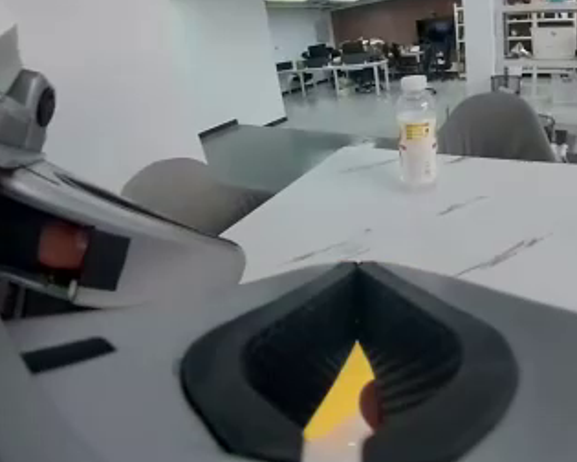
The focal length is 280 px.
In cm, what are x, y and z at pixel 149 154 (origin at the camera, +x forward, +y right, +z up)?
(112.0, -59.2, 28.1)

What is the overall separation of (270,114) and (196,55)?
1.622 m

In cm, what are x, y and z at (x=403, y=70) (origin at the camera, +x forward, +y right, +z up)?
(453.5, 227.0, 314.0)

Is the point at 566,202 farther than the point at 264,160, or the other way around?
the point at 264,160

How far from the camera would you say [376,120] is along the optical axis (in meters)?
3.655

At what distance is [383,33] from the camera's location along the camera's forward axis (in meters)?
4.258

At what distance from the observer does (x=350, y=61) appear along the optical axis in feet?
14.808

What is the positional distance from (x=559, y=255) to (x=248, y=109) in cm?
472.0

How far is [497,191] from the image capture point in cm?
37.1

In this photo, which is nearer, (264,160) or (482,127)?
(482,127)

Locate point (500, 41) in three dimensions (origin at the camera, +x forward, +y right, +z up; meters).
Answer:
(1.243, 1.488, 1.253)

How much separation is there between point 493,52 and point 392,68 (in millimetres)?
3973

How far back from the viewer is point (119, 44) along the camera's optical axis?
2.810 feet

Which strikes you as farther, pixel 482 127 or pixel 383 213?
pixel 482 127

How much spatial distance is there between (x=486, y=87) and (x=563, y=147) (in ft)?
2.506

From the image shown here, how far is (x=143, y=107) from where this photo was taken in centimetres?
102.7

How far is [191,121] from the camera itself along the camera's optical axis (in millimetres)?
1195

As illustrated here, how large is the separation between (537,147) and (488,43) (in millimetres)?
1454

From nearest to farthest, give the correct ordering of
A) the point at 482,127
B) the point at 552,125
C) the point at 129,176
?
the point at 482,127 → the point at 129,176 → the point at 552,125

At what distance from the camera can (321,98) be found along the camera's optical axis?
5.239 meters

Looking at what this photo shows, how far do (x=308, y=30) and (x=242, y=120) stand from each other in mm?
2401

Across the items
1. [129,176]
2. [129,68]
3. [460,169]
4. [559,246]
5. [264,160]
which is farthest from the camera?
[264,160]

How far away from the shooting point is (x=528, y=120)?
0.532 metres
